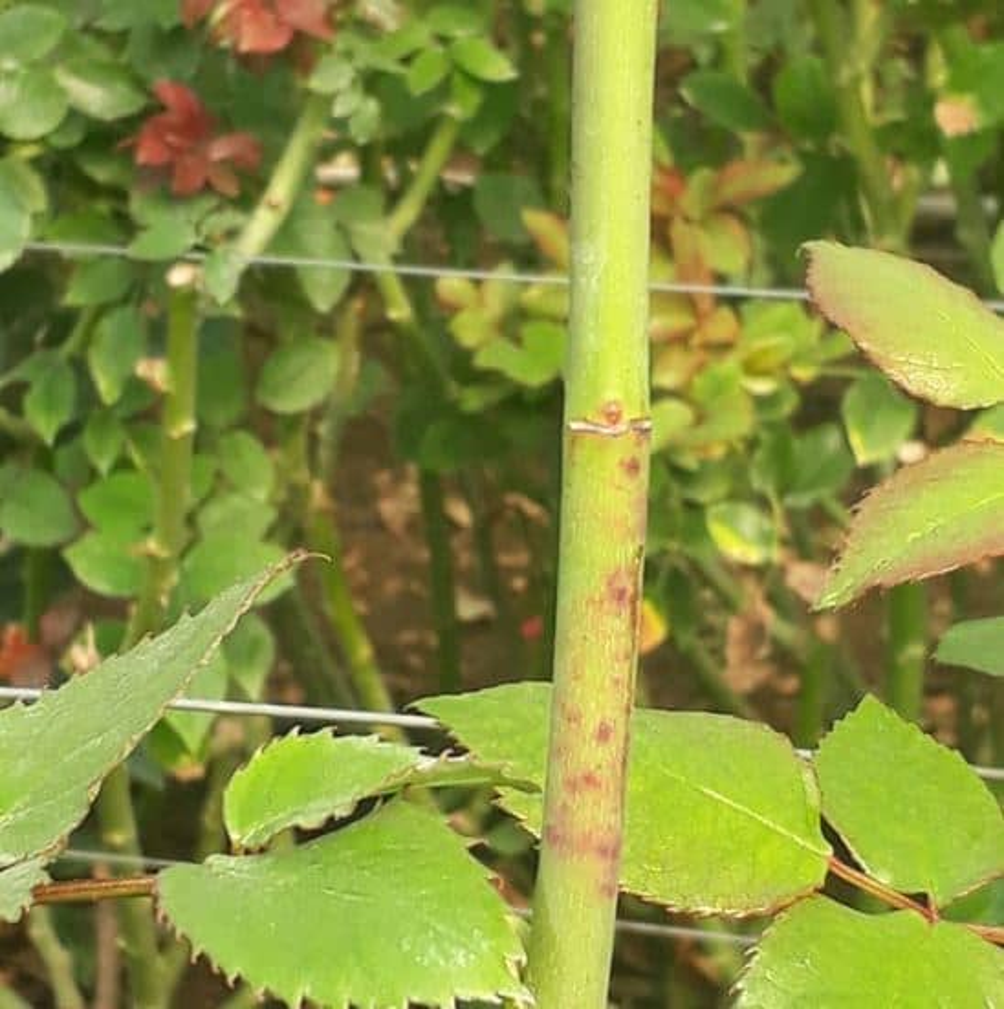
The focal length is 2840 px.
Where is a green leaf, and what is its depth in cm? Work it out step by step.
Position in the image: (673, 797)
Endpoints: (420, 702), (827, 859)
Size in the image = sqrt((827 - 420)^2 + (859 - 702)^2) = 436 px
Physical size ≈ 5.8 cm
Depth = focal length * physical size / size in the image = 2840 * 5.8 / 436 = 37.8 cm
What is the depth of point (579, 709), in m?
0.339
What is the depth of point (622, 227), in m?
0.333
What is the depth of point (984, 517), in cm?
37.0
